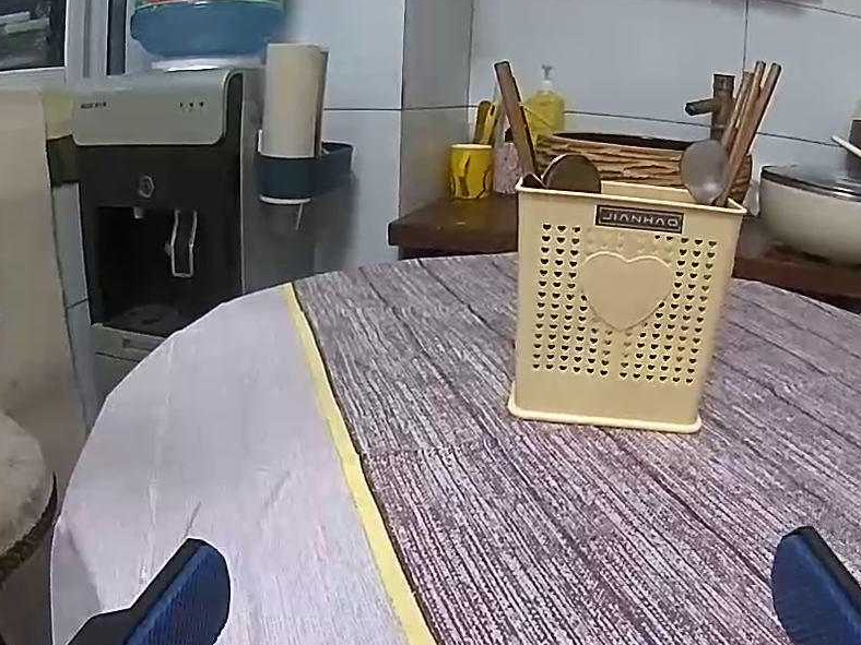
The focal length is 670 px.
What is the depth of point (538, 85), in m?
1.37
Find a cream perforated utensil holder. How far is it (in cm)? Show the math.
Pixel: (627, 271)
Edge pixels: (519, 295), (720, 312)
Apparent span = sqrt((720 - 519)**2 + (312 - 295)**2) = 202 px
Physical span ~ 12.9 cm
Depth = focal length * physical span / apparent span = 670 * 12.9 / 202 = 42.8 cm
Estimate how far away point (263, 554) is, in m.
0.30
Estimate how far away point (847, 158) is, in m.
1.27
